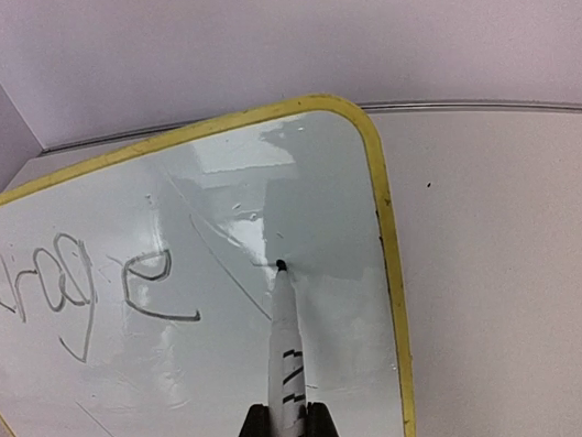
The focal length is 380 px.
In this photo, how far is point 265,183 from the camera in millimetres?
131

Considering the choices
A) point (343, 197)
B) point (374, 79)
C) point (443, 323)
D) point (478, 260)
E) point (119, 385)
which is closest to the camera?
point (343, 197)

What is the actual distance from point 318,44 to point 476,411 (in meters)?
0.468

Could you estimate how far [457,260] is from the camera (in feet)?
0.972

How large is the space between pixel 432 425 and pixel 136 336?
0.194m

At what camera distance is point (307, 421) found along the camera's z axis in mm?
79

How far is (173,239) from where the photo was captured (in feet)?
0.462

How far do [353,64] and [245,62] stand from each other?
0.521 feet

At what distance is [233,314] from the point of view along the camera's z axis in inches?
5.85

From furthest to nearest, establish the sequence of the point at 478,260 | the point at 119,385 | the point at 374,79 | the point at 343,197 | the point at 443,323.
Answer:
the point at 374,79, the point at 478,260, the point at 443,323, the point at 119,385, the point at 343,197

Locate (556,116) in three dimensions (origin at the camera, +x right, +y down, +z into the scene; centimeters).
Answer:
(33.6, -13.2, 39.0)

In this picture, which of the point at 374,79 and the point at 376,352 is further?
the point at 374,79

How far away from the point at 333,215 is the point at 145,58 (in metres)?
0.557

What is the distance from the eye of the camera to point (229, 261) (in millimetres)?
141

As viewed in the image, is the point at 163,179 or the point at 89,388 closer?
the point at 163,179

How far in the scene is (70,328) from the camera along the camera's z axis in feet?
0.534

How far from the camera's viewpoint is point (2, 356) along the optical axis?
181 mm

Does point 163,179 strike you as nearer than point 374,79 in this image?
Yes

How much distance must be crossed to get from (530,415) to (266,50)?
527 mm

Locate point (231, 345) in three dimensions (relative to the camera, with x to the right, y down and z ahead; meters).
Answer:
(-0.025, 0.054, 0.154)

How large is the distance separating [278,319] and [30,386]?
193 millimetres

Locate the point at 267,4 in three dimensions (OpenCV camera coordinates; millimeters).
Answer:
(-31, -287, 456)

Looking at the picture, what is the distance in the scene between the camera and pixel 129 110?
25.44 inches
